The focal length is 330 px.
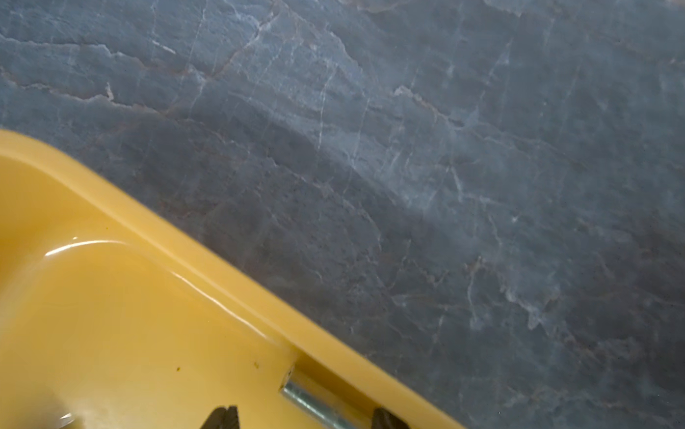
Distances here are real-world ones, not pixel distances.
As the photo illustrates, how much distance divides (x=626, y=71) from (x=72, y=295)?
0.867 feet

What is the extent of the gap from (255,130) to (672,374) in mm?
205

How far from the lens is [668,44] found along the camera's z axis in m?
0.184

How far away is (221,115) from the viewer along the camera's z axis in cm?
14.3

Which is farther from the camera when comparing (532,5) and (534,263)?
(532,5)

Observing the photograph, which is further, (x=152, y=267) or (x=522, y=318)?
(x=522, y=318)

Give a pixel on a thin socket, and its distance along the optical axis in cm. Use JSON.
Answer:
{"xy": [322, 413], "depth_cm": 12.2}

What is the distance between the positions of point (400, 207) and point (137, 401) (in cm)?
12.9

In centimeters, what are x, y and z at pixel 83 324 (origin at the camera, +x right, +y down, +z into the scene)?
(-10.2, 4.0, 11.6)

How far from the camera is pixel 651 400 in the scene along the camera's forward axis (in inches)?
5.99

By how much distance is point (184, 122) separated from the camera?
0.458 ft

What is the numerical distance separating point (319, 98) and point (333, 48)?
0.077 ft

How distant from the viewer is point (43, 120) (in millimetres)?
130

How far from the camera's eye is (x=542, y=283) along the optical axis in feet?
0.503

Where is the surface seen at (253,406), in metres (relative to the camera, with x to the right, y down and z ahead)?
(-0.035, 0.069, 0.121)

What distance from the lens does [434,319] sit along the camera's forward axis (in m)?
0.143

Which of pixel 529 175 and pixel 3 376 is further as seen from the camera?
pixel 529 175

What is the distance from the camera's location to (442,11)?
0.168 metres
